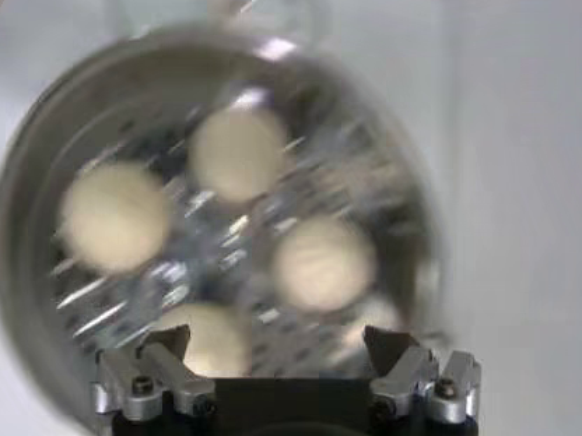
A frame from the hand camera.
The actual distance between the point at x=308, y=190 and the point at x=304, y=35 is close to 12.5 in.
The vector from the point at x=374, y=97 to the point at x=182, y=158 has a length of 13.8 in.
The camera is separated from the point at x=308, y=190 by 15.2 in.
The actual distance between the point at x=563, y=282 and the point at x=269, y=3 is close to 20.2 in.
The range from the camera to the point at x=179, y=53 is 13.1 in.
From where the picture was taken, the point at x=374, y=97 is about 24.9 in away.
